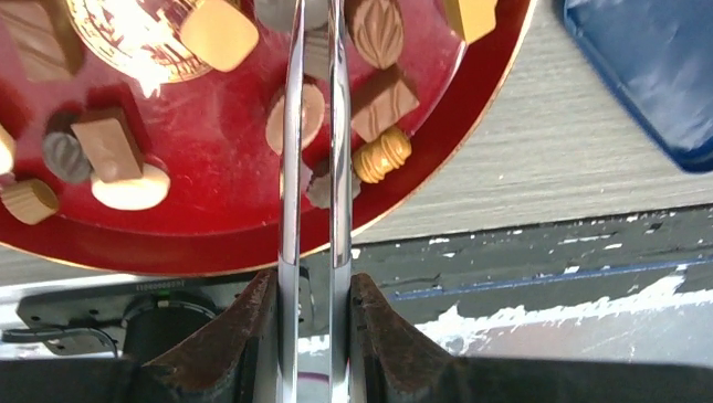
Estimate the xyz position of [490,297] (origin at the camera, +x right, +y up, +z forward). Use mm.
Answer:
(107, -78, 390)

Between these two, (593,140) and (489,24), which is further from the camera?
(593,140)

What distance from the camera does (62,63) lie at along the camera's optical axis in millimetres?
185

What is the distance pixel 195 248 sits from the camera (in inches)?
11.23

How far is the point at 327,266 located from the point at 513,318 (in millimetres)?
188

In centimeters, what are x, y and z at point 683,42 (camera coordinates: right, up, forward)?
(16.1, 7.8, 25.1)

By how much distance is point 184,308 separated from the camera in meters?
0.31

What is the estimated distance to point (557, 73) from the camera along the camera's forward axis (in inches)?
10.03

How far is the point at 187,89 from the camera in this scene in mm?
220

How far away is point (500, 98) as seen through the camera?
0.851ft

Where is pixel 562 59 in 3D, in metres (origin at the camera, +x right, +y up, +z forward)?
(0.102, 0.071, 0.249)

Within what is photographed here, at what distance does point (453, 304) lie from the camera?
38.9 centimetres

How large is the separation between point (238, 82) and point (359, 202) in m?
0.09

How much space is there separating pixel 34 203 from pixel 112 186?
0.04 m

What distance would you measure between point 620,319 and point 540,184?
224 millimetres

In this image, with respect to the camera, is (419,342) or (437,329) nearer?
(419,342)

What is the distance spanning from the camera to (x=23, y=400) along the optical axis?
3.0cm

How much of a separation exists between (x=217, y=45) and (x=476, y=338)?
0.35 m

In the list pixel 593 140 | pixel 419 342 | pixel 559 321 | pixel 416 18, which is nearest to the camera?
pixel 419 342

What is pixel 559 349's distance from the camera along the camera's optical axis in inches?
18.87

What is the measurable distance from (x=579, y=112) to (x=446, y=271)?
0.474 feet

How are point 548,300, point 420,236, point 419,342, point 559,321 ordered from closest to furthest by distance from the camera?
point 419,342 → point 420,236 → point 548,300 → point 559,321

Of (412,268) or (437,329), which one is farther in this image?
(437,329)
